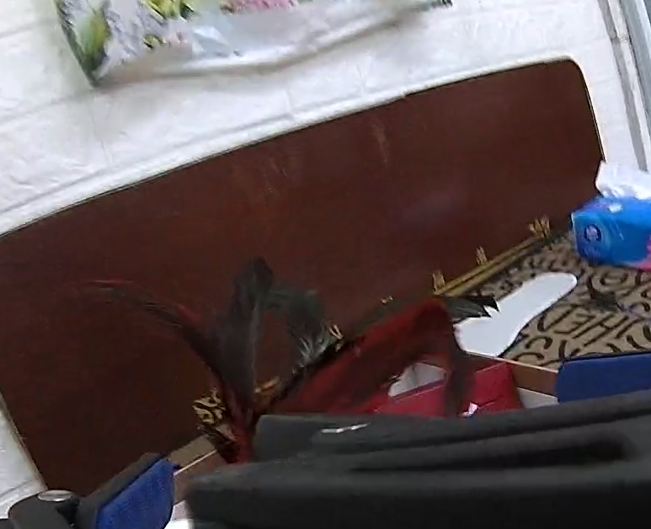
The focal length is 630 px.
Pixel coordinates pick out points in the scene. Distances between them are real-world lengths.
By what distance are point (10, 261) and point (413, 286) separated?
16.27 inches

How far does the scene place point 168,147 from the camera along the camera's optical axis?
0.55m

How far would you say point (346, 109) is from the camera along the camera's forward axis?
2.156ft

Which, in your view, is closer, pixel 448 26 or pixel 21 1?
pixel 21 1

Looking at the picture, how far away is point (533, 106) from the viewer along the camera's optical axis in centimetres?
79.8

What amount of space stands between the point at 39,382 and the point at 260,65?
0.35m

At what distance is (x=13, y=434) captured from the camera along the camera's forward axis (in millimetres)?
471

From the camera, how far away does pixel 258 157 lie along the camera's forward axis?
1.899ft

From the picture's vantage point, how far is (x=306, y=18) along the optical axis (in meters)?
0.59

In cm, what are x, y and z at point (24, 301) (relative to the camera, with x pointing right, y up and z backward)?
(-24.2, -2.6, -46.7)

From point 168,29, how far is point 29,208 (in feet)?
0.62

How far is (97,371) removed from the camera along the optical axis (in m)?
0.50

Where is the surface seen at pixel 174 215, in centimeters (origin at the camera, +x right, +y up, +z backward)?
(-13.0, 4.4, -53.6)

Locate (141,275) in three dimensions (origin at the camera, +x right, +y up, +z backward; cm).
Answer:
(-15.5, -0.8, -52.0)

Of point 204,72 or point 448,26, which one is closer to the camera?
point 204,72

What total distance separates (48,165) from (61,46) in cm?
10.6

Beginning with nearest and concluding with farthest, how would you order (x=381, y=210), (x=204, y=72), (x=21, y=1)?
(x=21, y=1) → (x=204, y=72) → (x=381, y=210)

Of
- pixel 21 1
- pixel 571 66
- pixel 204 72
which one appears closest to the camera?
pixel 21 1

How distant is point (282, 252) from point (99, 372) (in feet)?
0.67

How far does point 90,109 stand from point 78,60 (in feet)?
0.15

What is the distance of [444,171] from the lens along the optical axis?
70.6 cm

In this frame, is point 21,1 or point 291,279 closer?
point 21,1

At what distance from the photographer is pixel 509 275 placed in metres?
0.70
